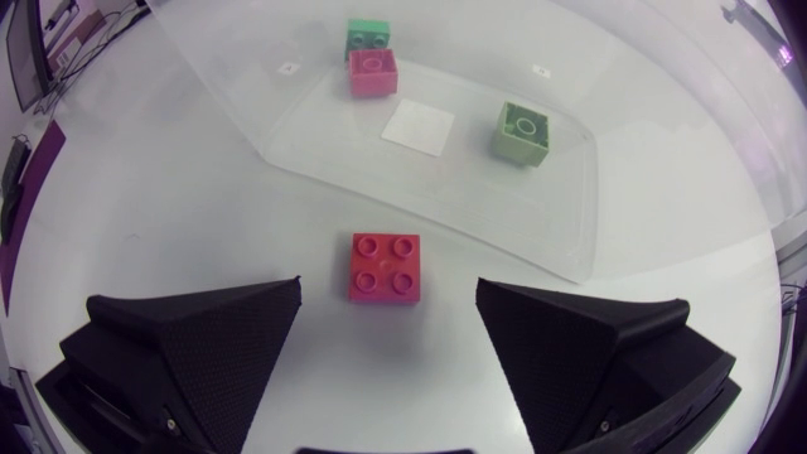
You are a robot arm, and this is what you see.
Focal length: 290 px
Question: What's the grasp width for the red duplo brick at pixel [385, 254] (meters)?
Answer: 0.031

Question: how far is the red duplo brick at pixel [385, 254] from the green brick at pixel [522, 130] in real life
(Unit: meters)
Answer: 0.114

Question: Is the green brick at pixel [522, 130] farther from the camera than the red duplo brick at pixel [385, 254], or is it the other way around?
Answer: green brick

